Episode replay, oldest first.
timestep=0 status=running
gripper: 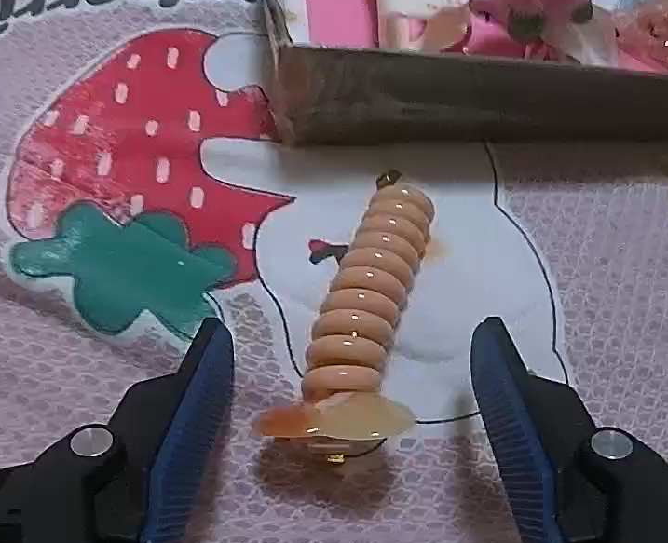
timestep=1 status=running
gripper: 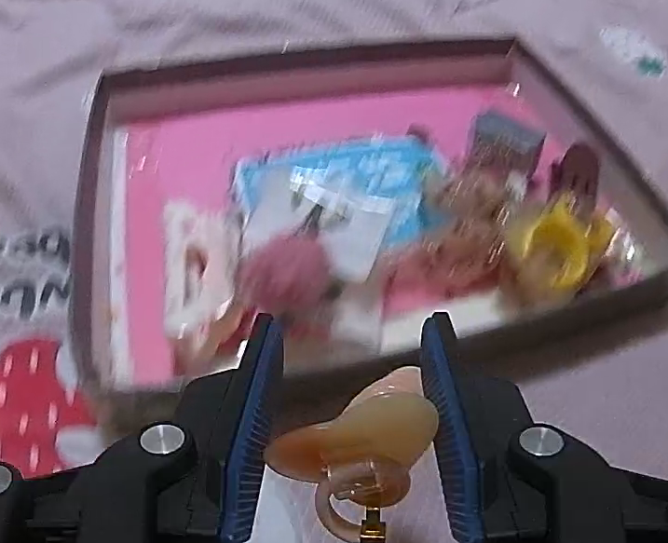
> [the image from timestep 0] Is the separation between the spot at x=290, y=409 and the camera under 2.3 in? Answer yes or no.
No.
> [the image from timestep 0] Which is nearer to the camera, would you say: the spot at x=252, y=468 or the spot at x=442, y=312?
The spot at x=252, y=468 sits closer.
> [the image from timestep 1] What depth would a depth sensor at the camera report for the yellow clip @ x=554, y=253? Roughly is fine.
Somewhere near 10 in.
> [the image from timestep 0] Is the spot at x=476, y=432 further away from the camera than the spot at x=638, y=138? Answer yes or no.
No.
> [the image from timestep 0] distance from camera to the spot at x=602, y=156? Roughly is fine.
7 in.
